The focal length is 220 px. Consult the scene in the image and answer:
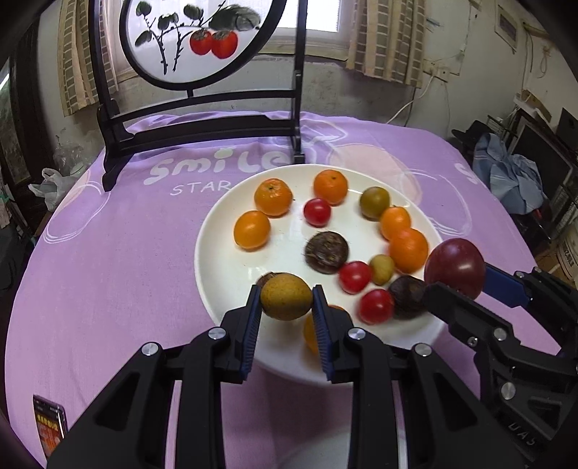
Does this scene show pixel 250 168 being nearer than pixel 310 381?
No

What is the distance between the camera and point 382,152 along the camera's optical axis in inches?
13.93

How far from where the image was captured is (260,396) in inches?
5.52

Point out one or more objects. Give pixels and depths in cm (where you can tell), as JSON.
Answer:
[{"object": "small yellow-brown fruit", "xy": [286, 297], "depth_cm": 10.6}, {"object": "phone", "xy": [49, 424]}, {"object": "round painted screen", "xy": [195, 40]}, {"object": "white plate", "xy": [213, 249], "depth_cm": 20.2}, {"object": "purple cloth", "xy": [126, 253], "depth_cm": 21.4}]

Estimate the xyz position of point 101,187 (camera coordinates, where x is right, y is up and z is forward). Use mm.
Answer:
(-340, 93, 297)

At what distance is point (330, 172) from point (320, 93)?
80.8 centimetres

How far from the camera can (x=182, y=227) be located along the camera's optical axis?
241 millimetres

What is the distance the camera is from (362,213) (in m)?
0.256

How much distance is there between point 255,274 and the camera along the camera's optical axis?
0.677ft

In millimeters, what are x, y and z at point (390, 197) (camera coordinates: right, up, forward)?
(128, 49, 247)

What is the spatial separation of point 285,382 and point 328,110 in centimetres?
104.5

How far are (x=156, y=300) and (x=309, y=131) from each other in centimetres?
39.6

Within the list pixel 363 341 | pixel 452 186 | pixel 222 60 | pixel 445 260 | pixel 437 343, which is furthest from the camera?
pixel 452 186

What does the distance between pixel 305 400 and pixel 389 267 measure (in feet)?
0.455

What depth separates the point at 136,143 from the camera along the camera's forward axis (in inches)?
12.60

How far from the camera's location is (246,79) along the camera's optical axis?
75.5cm

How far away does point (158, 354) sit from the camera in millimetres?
62

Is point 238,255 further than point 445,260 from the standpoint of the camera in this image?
Yes
